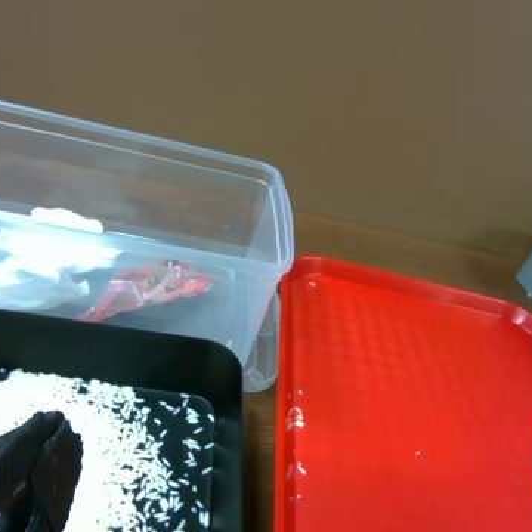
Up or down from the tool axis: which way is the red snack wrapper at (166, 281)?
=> It's down in the gripper's frame.
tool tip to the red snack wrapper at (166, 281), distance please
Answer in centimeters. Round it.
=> It's 21 centimeters.
